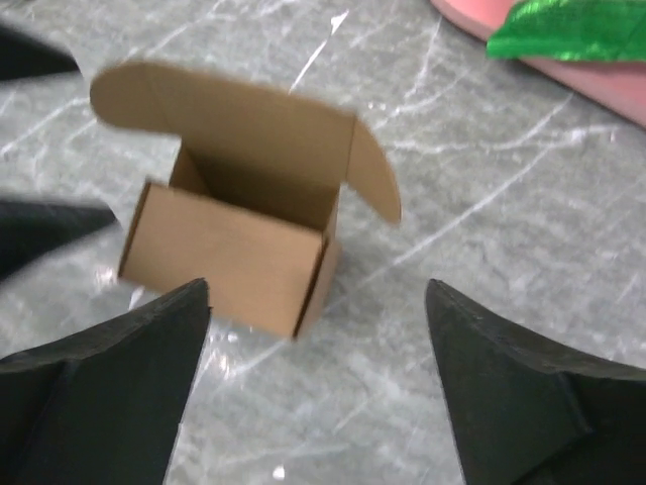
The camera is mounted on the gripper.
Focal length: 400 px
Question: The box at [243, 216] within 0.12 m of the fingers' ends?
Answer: Yep.

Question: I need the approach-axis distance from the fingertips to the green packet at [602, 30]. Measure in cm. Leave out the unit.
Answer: 21.4

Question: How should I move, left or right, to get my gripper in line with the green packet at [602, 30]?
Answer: right

